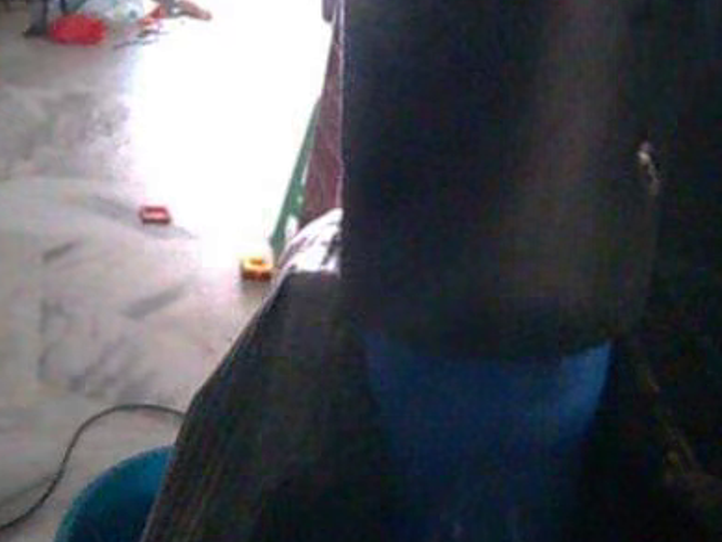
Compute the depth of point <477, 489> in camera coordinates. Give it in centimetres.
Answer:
6.5 centimetres
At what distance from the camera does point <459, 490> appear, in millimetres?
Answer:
66 millimetres
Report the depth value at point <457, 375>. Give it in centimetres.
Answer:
6.1 centimetres
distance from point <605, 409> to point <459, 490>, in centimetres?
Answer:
1.5 centimetres
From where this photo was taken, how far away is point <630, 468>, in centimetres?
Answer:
6.5 centimetres
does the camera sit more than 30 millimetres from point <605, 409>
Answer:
yes
